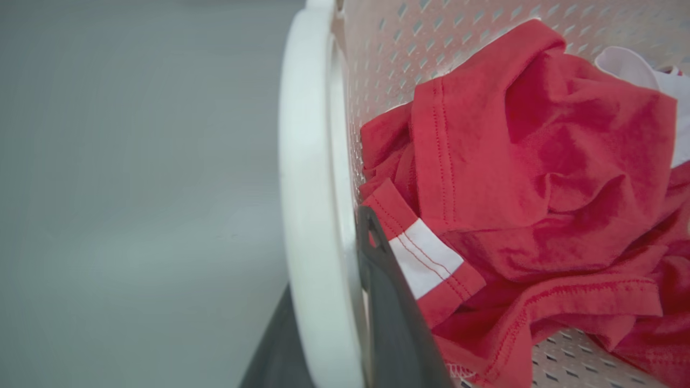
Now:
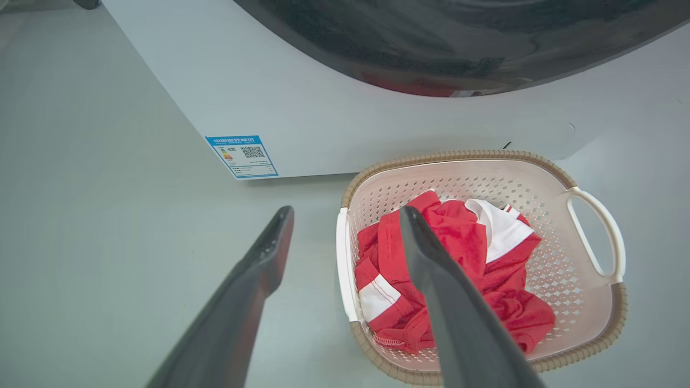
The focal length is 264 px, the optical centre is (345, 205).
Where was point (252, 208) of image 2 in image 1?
[186, 25]
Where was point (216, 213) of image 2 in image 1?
[144, 33]
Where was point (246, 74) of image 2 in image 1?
out of view
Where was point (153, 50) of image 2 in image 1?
out of view
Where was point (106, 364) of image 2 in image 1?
[60, 193]
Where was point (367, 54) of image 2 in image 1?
out of view
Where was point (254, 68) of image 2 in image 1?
out of view
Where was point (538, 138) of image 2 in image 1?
out of view
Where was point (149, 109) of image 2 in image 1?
out of view
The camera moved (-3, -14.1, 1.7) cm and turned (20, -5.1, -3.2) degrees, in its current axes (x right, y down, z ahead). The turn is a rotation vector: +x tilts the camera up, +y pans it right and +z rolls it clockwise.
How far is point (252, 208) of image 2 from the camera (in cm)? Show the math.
In image 1: (186, 25)
Lens distortion: too large to triangulate
Depth by eye ≈ 46.6 cm
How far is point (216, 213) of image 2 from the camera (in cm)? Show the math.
In image 1: (144, 33)
Lens distortion: too large to triangulate
Depth by eye ≈ 46.1 cm
